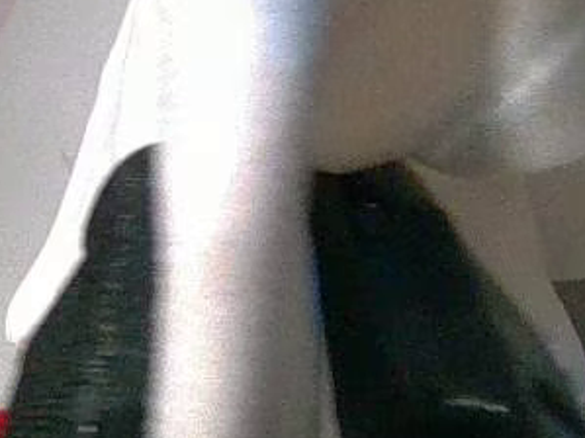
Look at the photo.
Report the depth value at the spot at pixel (359, 137). Answer in cm.

6.9

Report the depth value at the spot at pixel (106, 306). Answer in cm.

6.3

Report the depth value at the spot at pixel (212, 126). Answer in cm.

5.9

